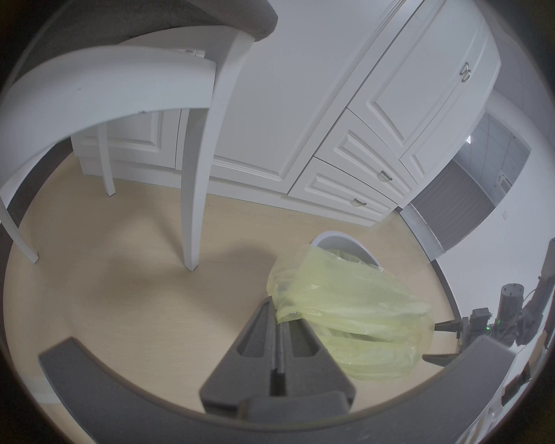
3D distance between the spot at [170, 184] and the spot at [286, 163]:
398 mm
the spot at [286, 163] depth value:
467 mm
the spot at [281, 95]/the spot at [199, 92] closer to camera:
The spot at [199, 92]
